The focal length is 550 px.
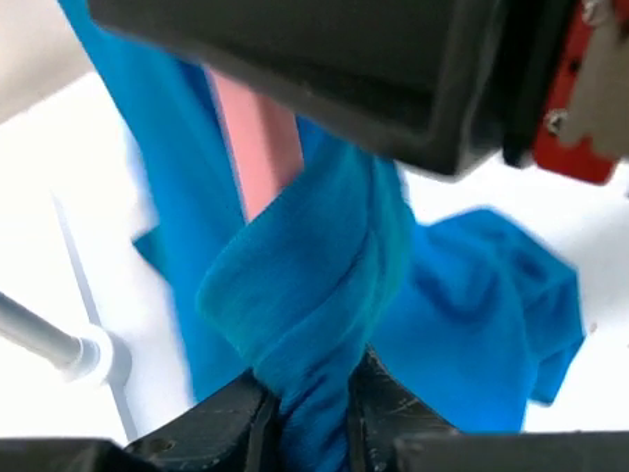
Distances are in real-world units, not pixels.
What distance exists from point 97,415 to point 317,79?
15.24 inches

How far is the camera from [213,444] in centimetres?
7.2

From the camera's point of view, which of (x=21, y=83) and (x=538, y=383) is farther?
(x=21, y=83)

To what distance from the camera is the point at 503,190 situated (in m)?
0.437

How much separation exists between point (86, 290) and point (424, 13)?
44.7cm

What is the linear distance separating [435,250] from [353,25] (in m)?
0.337

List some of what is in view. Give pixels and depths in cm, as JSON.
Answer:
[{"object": "t-shirt", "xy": [310, 303], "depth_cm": 10.3}]

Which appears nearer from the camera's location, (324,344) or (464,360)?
(324,344)

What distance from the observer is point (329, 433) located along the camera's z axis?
9.7 centimetres

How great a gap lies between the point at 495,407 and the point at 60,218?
0.399m

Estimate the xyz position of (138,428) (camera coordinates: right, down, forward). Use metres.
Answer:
(-0.131, 0.143, 0.399)

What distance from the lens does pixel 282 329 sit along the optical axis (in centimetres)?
10.1

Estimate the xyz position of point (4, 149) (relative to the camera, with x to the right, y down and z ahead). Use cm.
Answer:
(-30.6, -8.5, 55.9)

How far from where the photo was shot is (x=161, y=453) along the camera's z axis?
0.069 metres

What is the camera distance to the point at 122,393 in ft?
1.352

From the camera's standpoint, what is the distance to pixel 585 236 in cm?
40.6

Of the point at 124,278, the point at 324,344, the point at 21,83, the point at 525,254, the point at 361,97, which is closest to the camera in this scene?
the point at 361,97

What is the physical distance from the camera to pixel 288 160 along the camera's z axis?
10.9 centimetres
